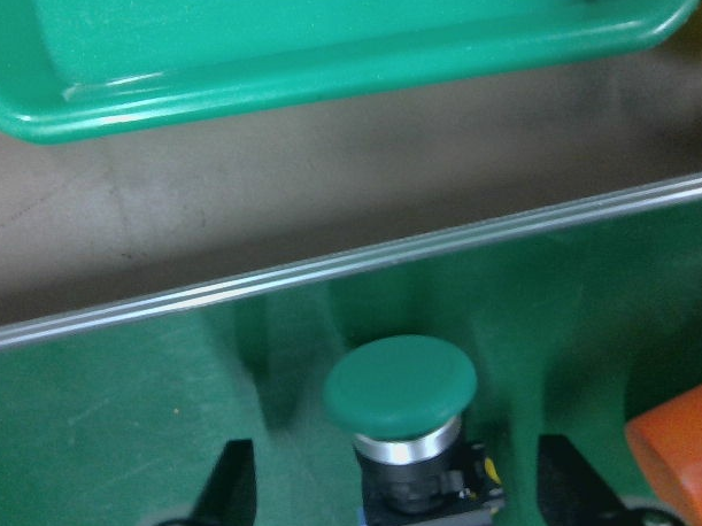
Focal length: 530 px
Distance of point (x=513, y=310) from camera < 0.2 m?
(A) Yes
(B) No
A
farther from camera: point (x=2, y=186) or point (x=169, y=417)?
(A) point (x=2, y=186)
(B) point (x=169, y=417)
A
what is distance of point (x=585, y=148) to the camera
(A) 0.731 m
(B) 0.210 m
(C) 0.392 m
B
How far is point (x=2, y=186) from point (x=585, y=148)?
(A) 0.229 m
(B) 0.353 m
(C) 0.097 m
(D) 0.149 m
A
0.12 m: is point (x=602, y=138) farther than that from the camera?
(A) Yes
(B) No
A
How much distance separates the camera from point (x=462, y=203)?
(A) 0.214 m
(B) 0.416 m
A
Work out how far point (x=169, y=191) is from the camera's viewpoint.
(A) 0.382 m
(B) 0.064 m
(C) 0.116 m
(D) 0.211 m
D
